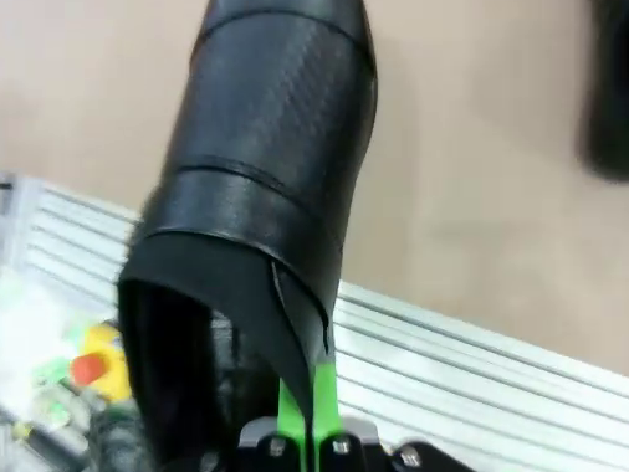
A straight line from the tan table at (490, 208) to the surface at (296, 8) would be 24.7 cm long.
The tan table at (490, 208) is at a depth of 33.3 cm.
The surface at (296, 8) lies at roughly 13.8 cm from the camera.
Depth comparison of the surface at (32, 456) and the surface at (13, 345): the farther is the surface at (32, 456).
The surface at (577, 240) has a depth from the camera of 31.7 cm.
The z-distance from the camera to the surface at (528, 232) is 32.6 cm.
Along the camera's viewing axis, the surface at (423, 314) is 48.2 cm out.
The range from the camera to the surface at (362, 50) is 14.9 cm.
